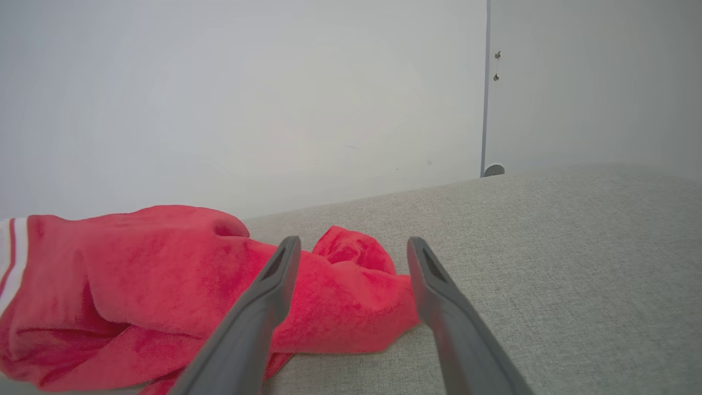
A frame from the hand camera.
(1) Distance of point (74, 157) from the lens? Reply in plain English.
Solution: Looking through the camera, point (74, 157) is about 53 cm away.
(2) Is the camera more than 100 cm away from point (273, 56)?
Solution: no
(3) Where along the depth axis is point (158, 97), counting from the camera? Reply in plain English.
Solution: From where the picture was taken, point (158, 97) is about 48 cm away.
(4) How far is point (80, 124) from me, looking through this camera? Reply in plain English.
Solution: The depth of point (80, 124) is 50 cm.
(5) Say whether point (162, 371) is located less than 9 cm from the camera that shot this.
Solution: no
